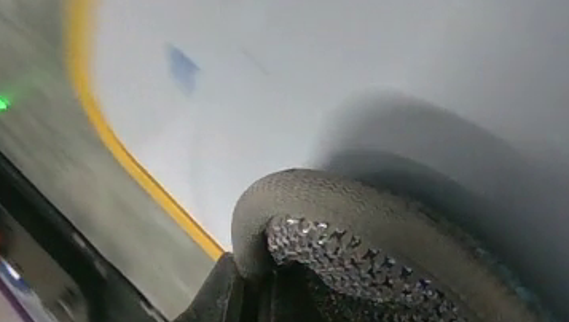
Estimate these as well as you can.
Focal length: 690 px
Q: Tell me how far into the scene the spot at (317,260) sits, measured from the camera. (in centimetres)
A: about 12.2 centimetres
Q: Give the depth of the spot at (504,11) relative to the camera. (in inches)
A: about 3.3 inches
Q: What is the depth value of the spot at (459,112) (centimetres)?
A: about 9.9 centimetres
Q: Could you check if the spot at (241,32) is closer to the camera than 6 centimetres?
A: no
